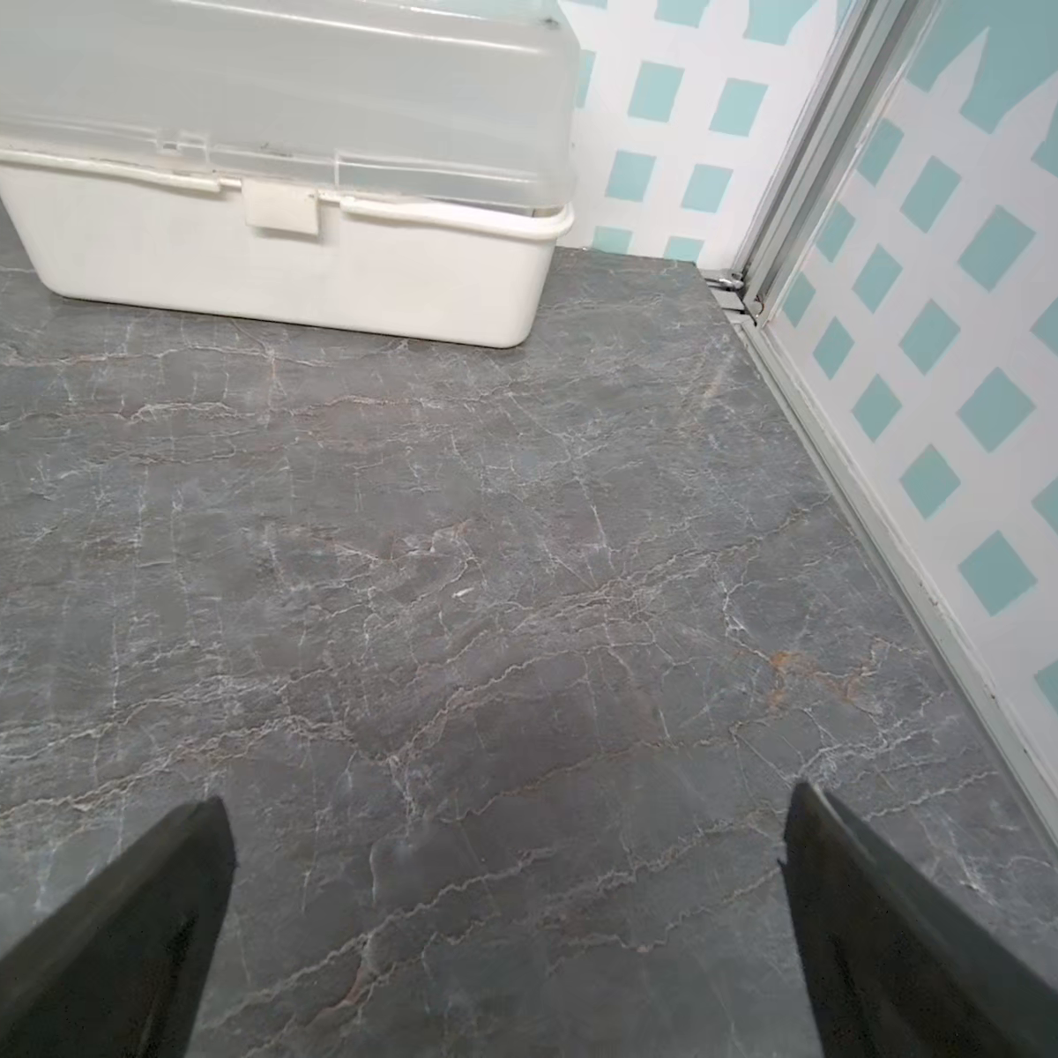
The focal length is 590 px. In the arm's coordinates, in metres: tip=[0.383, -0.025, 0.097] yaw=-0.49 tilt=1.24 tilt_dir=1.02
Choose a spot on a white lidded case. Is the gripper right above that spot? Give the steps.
White lidded case: at (285, 184)
Spot straight below the gripper: (447, 963)
Error right in the image: about -0.095 m
Error up in the image: about 0.246 m
Image right, in the arm's axes = (cos(yaw), sin(yaw)) = (cos(-0.49), sin(-0.49)) = (0.882, -0.471)
Image up, in the arm's axes = (-sin(yaw), cos(yaw)) = (0.471, 0.882)
Move = error right * image right + error up * image up = -0.095 * (0.882, -0.471) + 0.246 * (0.471, 0.882) = (0.032, 0.262) m
New position = tip + move = (0.383, -0.025) + (0.032, 0.262) = (0.415, 0.237) m
Distance to move = sqrt(0.032^2 + 0.262^2) = 0.264 m
Lined up (within 0.02 m)? 0.264 >= 0.02, so no
